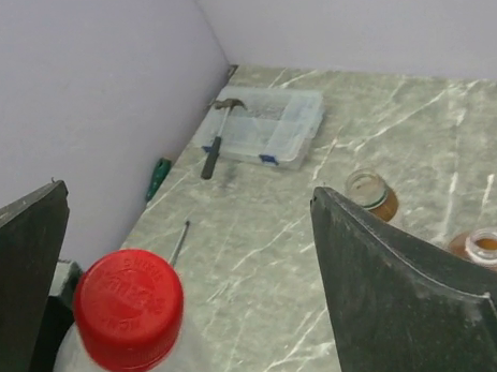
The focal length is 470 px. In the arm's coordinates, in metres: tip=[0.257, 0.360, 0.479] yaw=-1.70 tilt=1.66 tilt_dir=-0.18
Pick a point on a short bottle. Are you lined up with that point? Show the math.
Short bottle: at (482, 246)
Going straight down, the gripper lands: below the image
Gap right in the image ≈ 0.101 m
Gap up in the image ≈ 0.117 m
Image right, in the arm's axes = (cos(yaw), sin(yaw)) = (cos(-1.70), sin(-1.70)) = (-0.129, -0.992)
Image up, in the arm's axes = (-sin(yaw), cos(yaw)) = (0.992, -0.129)
Move = gap right · image right + gap up · image up = 0.101 · (-0.129, -0.992) + 0.117 · (0.992, -0.129) = (0.103, -0.115) m
Goal = tip + move = (0.257, 0.360) + (0.103, -0.115) = (0.360, 0.245) m
Length of the move = √(0.103² + (-0.115)²) = 0.154 m
Lined up (within 0.02 m)? 0.154 ≥ 0.02, so no
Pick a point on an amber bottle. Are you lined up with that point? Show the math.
Amber bottle: at (368, 191)
Going straight down, the gripper lands: below the image
Gap right in the image ≈ 0.026 m
Gap up in the image ≈ 0.206 m
Image right, in the arm's axes = (cos(yaw), sin(yaw)) = (cos(-1.70), sin(-1.70)) = (-0.129, -0.992)
Image up, in the arm's axes = (-sin(yaw), cos(yaw)) = (0.992, -0.129)
Move = gap right · image right + gap up · image up = 0.026 · (-0.129, -0.992) + 0.206 · (0.992, -0.129) = (0.201, -0.052) m
Goal = tip + move = (0.257, 0.360) + (0.201, -0.052) = (0.458, 0.308) m
Length of the move = √(0.201² + (-0.052)²) = 0.208 m
Lined up (within 0.02 m)? 0.208 ≥ 0.02, so no
